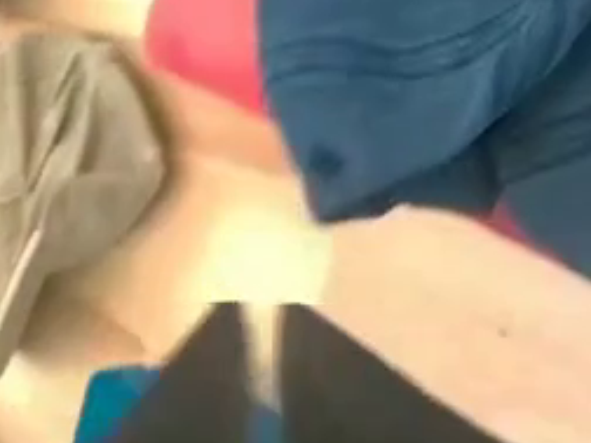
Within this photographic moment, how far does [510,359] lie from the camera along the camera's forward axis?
0.30m

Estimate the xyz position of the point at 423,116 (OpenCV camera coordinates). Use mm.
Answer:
(31, -26, 194)

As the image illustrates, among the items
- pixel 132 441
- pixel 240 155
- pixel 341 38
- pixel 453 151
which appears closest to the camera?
pixel 132 441

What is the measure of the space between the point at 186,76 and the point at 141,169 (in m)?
0.08

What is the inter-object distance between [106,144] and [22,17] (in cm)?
15.2

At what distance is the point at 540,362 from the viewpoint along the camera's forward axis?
292 mm

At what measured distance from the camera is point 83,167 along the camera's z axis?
0.43 metres

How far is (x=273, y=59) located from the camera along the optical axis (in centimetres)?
22.5

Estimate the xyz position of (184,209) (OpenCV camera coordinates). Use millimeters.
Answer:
(-61, -6, 406)

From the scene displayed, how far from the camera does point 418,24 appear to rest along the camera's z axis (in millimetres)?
209

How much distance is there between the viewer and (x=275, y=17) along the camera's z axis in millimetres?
232

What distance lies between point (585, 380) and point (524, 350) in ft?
0.07

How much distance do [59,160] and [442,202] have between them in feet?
0.98

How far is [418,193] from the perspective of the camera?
21.2cm

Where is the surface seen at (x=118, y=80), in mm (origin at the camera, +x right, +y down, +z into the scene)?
(-99, -79, 414)

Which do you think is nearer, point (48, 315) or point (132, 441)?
point (132, 441)

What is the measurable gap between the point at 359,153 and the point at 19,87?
0.34 m

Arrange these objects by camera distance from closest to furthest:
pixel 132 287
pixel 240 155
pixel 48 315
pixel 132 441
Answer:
1. pixel 132 441
2. pixel 240 155
3. pixel 132 287
4. pixel 48 315

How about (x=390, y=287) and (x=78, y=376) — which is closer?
(x=390, y=287)

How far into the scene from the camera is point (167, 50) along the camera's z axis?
0.33 m

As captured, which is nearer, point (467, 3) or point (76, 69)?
point (467, 3)

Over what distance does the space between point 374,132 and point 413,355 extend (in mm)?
149

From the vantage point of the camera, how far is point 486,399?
0.30 metres
